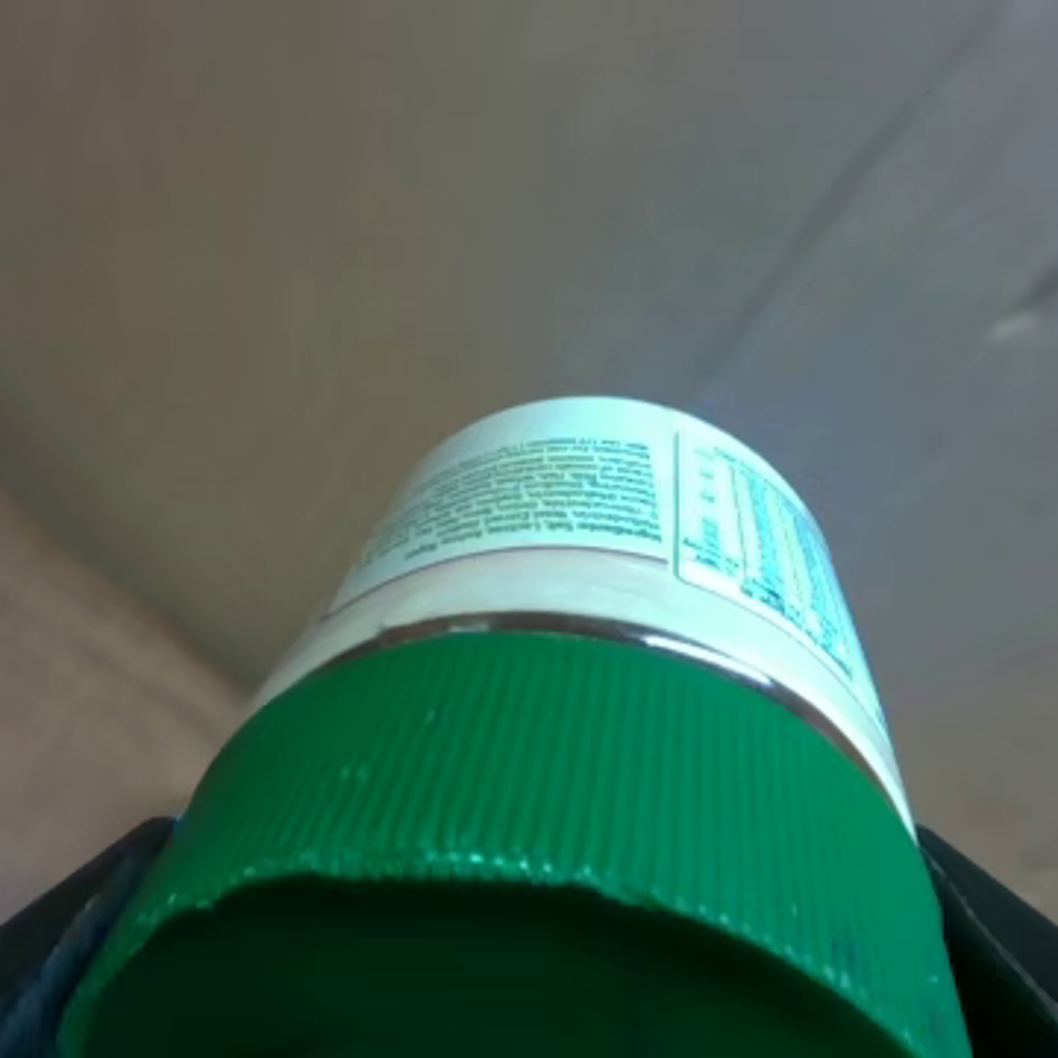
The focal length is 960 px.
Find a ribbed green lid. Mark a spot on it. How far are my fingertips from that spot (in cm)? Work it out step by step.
Where the fingertips would meet: at (538, 875), depth ~ 9.5 cm
Ribbed green lid: at (533, 850), depth ~ 5.5 cm
Ahead = object depth - fingertip depth = 5.5 - 9.5 = -4.0 cm
Right of the fingertips ~ 0.0 cm
Down from the fingertips ~ -1.6 cm
Distance = sqrt(ahead**2 + right**2 + down**2) = sqrt((-4.0)**2 + 0.0**2 + (-1.6)**2) = 4.3 cm
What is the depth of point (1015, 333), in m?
0.194
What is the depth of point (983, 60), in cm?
18.0
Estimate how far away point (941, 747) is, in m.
0.230
